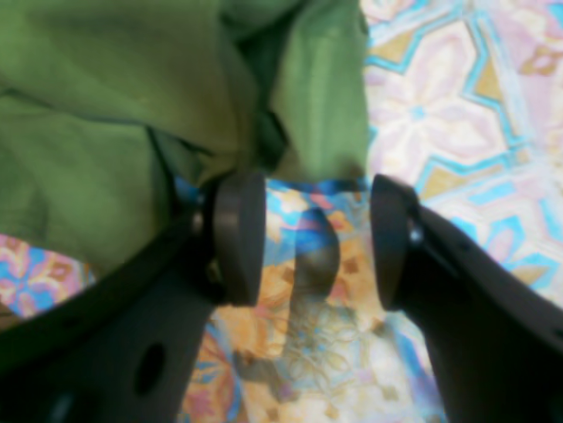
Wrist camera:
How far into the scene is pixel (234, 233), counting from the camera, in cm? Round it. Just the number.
9
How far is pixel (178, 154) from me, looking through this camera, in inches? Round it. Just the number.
6
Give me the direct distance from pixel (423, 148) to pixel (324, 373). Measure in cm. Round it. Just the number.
13
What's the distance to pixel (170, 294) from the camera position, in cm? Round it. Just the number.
8
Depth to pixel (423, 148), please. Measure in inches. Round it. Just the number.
6
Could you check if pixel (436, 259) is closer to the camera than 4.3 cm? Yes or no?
No.
